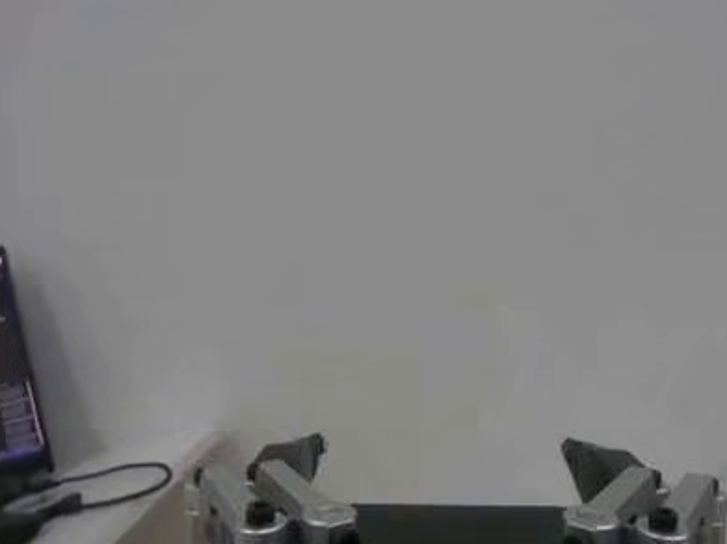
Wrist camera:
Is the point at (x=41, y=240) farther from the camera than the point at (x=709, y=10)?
yes
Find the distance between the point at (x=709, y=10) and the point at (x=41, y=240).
about 73cm
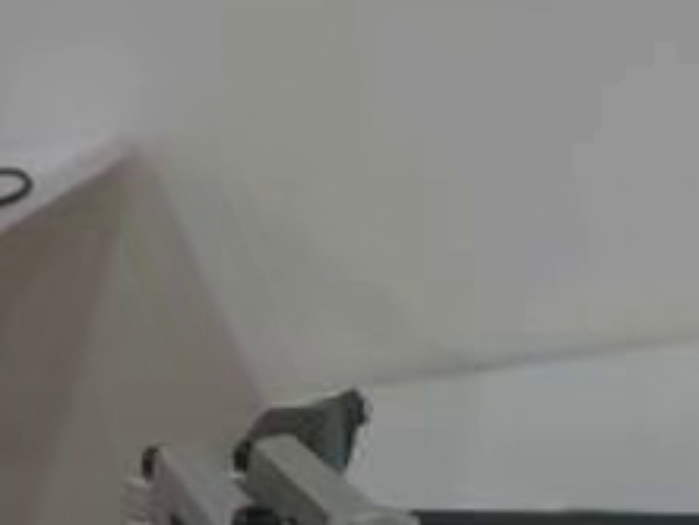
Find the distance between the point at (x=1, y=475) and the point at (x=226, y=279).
about 25cm
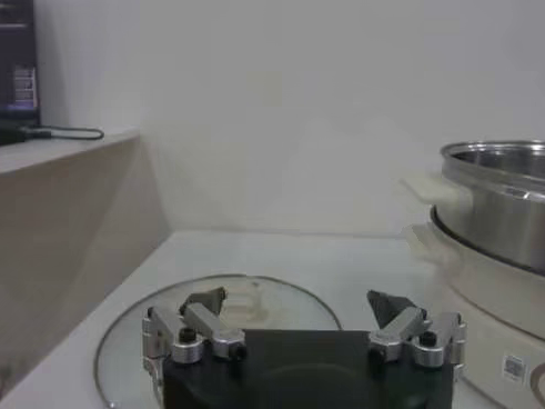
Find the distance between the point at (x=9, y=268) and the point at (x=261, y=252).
about 64cm
